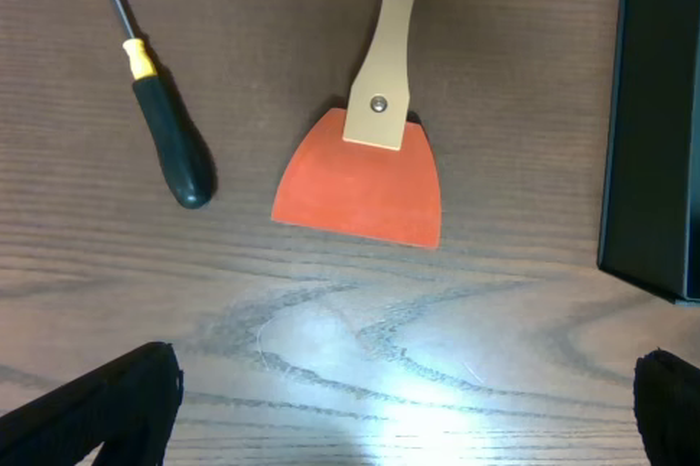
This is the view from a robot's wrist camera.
The lateral correction needed for the black screwdriver is to the left.
The Euclidean distance from the gripper fingertips to the orange scraper is 7.2 inches.
To be level with the beige handle, the gripper must still advance 7.7 inches.
Looking through the wrist camera, the vertical separation between the gripper's forward line and the beige handle is 0.5 inches up.
